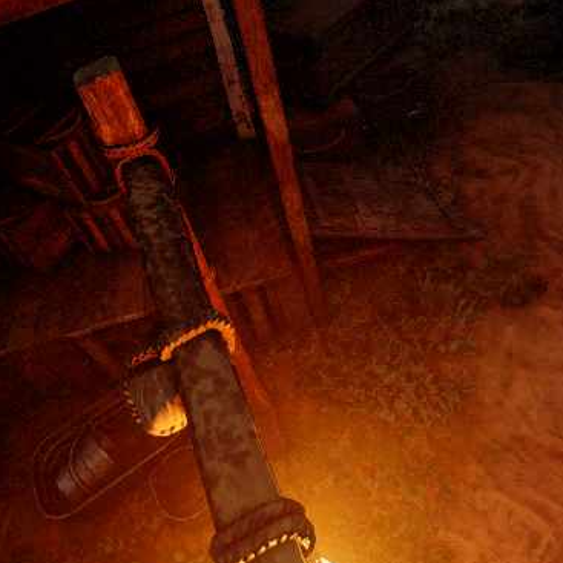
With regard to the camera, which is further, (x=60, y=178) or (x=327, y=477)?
(x=327, y=477)

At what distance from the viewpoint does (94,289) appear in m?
4.19

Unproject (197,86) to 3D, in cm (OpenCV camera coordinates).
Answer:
(-84, -193, 459)

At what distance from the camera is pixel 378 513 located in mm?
3844

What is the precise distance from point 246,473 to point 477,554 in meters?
3.22

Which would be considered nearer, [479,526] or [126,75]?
[479,526]

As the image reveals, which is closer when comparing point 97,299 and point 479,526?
point 479,526

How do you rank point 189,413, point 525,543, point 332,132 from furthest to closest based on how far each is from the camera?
point 332,132
point 525,543
point 189,413

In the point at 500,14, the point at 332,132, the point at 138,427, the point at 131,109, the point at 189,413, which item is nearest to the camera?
the point at 189,413

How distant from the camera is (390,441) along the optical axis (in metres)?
4.10

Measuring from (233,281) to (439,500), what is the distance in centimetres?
208

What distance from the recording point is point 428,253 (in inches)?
190

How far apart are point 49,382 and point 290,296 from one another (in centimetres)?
244

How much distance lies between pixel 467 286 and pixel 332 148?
2234mm

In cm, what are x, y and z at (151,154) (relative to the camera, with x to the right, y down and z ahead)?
(-49, -48, 175)

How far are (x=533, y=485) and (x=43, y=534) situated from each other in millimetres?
3682

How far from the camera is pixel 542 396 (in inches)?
164

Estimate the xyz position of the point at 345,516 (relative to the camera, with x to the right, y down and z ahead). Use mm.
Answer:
(415, 1634, 3854)

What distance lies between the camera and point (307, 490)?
398cm

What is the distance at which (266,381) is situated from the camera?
4.55 m

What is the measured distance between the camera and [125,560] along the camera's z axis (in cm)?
386

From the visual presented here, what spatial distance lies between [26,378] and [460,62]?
6923mm

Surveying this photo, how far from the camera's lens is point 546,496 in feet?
12.4
